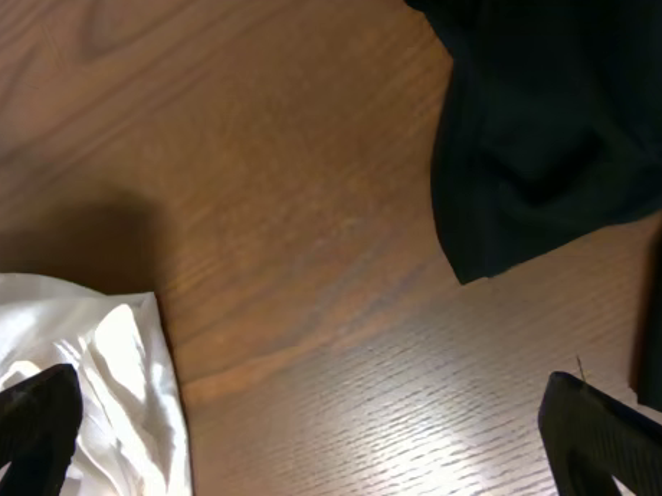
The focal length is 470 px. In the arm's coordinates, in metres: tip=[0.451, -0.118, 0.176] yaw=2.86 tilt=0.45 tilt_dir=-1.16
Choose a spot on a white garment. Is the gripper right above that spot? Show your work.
White garment: pixel (19, 322)
Where the gripper would land: (406, 268)
Error right in the image: about -0.231 m
Error up in the image: about -0.038 m
Image right, in the arm's axes = (cos(yaw), sin(yaw)) = (cos(2.86), sin(2.86)) = (-0.961, 0.278)
Image up, in the arm's axes = (-sin(yaw), cos(yaw)) = (-0.278, -0.961)
Move = error right * image right + error up * image up = -0.231 * (-0.961, 0.278) + (-0.038) * (-0.278, -0.961) = (0.233, -0.028) m
New position = tip + move = (0.451, -0.118) + (0.233, -0.028) = (0.684, -0.146) m
Length of the move = sqrt(0.233^2 + (-0.028)^2) = 0.235 m
Lined up (within 0.02 m)? 0.235 >= 0.02, so no
